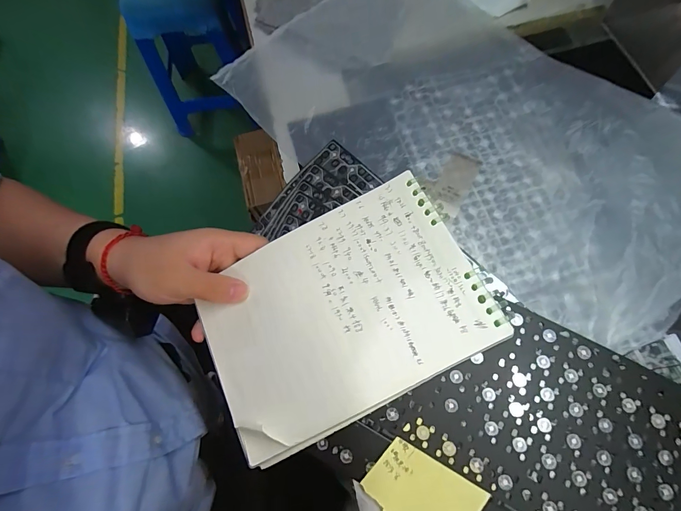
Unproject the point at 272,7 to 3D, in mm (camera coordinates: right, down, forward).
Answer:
(-76, -277, 381)

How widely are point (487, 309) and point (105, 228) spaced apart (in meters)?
0.33

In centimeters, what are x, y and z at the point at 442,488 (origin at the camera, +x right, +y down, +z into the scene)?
(6.6, 15.1, 22.2)

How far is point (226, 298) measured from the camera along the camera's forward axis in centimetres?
26.8

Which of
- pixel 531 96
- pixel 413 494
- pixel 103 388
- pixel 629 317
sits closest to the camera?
pixel 413 494

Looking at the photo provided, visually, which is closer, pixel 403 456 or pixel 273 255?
pixel 403 456

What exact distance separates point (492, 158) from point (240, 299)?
0.835 ft

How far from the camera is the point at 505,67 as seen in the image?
1.151 feet

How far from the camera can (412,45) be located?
0.36 m

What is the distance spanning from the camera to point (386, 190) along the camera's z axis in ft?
0.91

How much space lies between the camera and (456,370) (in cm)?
24.1

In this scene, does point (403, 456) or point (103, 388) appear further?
point (103, 388)

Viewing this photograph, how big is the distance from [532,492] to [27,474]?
0.34 meters

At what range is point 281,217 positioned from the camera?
1.006 ft

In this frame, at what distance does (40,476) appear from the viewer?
24.5cm

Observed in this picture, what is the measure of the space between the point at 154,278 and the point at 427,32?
1.191ft

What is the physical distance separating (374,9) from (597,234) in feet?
1.04

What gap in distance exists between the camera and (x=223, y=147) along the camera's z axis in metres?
1.36

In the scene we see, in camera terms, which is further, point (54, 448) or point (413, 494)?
point (54, 448)

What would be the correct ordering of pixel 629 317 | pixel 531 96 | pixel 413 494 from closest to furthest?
pixel 413 494, pixel 629 317, pixel 531 96

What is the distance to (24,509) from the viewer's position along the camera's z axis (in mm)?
233

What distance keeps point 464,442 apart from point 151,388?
0.945 feet

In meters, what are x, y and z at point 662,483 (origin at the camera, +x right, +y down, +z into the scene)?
(0.201, 0.142, 0.213)
